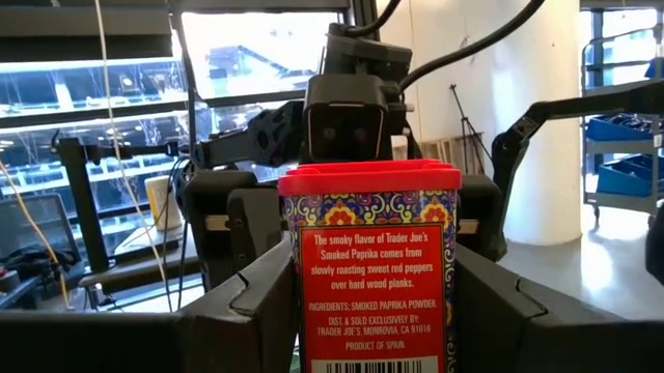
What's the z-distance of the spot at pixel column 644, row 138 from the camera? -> 3.06 metres or so.
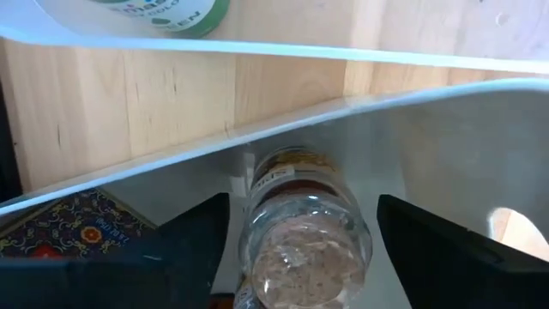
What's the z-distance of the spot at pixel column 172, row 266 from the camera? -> 0.06 metres or so.
